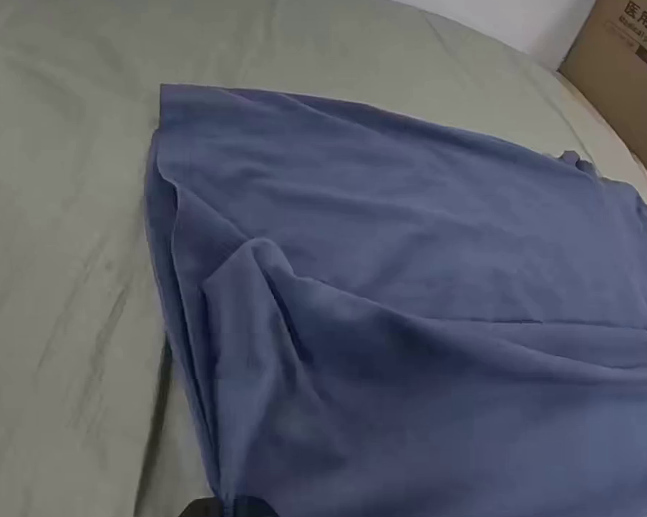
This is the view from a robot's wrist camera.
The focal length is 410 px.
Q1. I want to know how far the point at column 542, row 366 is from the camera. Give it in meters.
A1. 0.219 meters

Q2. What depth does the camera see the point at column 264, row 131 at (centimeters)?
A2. 27.8 centimeters

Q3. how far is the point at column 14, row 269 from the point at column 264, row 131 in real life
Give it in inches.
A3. 7.3 inches

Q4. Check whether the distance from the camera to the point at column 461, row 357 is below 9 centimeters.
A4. no

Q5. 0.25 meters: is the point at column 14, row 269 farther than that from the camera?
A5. no

